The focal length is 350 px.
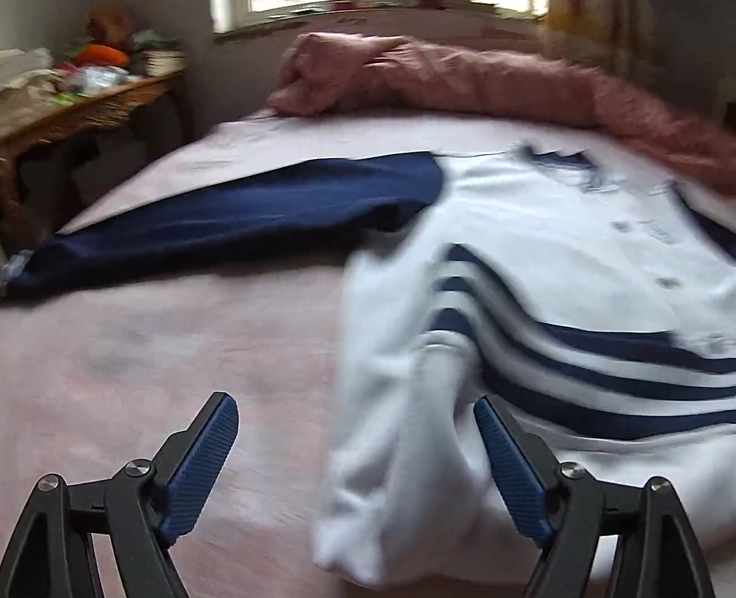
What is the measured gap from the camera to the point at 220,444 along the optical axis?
0.305 ft

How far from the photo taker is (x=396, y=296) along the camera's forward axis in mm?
202

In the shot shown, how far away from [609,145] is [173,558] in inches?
42.93

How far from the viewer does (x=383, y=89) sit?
791 mm

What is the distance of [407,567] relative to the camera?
0.088 metres

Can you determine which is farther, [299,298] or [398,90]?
[398,90]

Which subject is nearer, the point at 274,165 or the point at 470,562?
the point at 470,562

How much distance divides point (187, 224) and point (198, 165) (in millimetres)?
291

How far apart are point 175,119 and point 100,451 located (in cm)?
142.3

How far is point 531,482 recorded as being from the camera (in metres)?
0.068

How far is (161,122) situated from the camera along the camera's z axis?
3.661 ft

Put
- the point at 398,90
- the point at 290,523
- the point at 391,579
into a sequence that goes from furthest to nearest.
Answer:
the point at 398,90
the point at 290,523
the point at 391,579

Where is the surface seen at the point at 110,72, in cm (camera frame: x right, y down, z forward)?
(-87.5, -79.5, 75.5)

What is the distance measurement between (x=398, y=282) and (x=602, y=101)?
1.014 meters

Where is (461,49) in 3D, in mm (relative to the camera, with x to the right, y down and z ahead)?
(289, -742, 815)

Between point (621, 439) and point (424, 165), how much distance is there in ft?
1.292

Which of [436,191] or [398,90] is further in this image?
[398,90]

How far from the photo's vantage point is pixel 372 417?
13.6 cm

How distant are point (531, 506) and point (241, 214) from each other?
0.338m

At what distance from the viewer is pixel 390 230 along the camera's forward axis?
0.280 meters

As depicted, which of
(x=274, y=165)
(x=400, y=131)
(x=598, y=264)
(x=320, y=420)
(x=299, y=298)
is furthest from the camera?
(x=400, y=131)

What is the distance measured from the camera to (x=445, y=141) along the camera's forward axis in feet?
1.890

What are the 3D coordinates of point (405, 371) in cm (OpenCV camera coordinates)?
(1.7, 3.2, 15.1)
